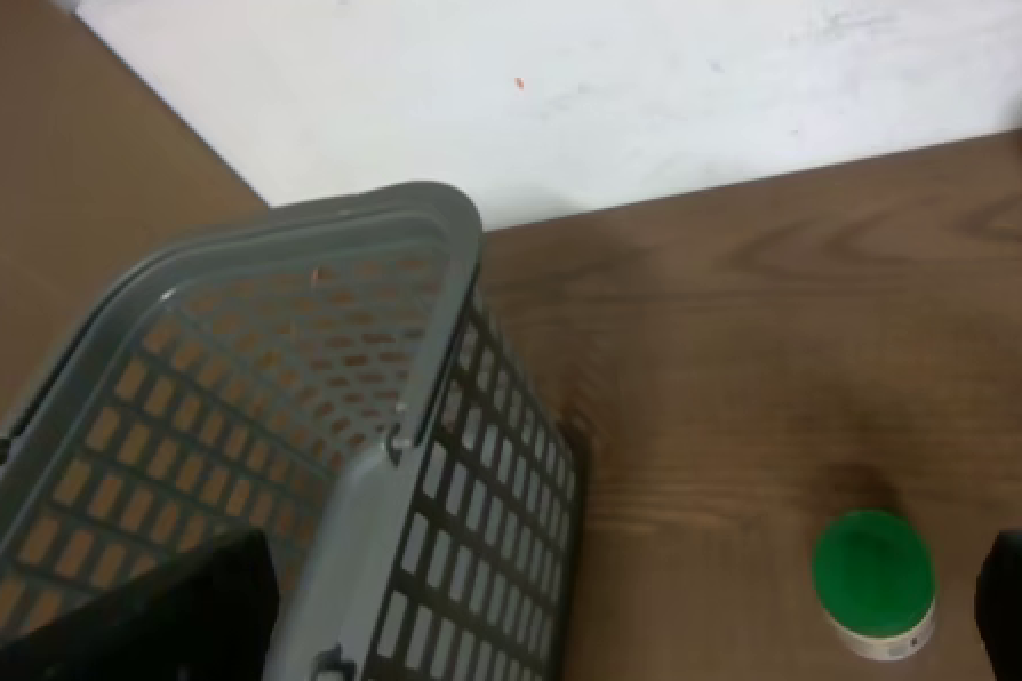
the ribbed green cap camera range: 16.3 inches
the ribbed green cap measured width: 2.4 inches
